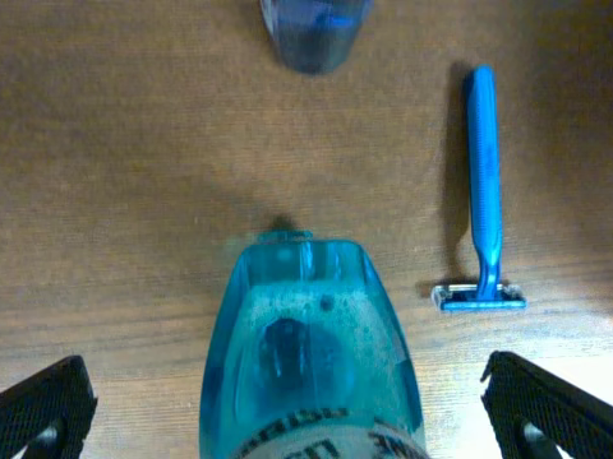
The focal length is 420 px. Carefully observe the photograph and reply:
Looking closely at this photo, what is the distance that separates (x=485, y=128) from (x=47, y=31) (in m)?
0.21

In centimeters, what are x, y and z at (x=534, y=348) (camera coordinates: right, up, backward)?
(11.3, -5.9, -20.7)

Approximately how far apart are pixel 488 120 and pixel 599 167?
0.07 meters

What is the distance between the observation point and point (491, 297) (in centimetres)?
19.3

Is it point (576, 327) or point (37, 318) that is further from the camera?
point (576, 327)

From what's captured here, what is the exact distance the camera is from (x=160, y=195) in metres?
0.19

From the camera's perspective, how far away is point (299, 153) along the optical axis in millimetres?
197

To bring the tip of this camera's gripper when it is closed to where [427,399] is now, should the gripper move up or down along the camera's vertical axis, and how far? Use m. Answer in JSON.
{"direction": "down", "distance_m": 0.049}

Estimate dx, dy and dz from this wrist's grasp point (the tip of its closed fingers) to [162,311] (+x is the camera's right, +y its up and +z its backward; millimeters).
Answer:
(-64, -5, -97)

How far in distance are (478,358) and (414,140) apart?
0.11 meters

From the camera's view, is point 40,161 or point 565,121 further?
point 565,121

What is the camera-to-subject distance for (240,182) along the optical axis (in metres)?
0.20

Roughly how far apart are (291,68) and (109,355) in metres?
0.16

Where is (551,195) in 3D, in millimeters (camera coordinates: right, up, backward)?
(121, 17, -207)

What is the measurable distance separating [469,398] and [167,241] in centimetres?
16.4

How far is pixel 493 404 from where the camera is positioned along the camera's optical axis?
9.4 cm

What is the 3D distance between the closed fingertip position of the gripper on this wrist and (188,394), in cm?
12.0

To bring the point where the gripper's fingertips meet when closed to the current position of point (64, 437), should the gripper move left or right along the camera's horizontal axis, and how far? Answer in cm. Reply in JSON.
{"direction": "left", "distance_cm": 4.6}

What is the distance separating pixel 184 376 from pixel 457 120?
0.589ft

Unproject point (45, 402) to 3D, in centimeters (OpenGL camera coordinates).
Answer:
(-4.9, -3.3, -7.6)

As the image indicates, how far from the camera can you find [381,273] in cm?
20.0

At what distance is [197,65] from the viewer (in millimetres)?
193

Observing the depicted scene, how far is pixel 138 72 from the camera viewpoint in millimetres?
191

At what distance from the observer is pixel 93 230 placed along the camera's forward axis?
0.622 ft
